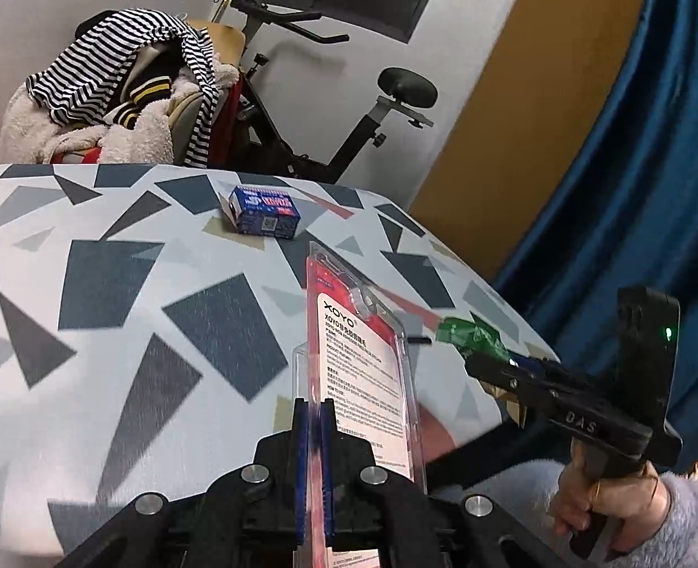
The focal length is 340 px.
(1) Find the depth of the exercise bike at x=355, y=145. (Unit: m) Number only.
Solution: 1.111
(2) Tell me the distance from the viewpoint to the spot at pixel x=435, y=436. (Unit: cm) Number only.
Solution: 30.7
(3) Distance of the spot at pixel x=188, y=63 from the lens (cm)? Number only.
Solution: 64.0
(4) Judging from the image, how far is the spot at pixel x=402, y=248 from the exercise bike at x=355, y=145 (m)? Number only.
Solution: 0.646
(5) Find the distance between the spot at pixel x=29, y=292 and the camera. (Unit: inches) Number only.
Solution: 8.7
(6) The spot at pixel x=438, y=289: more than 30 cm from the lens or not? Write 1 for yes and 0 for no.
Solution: 1
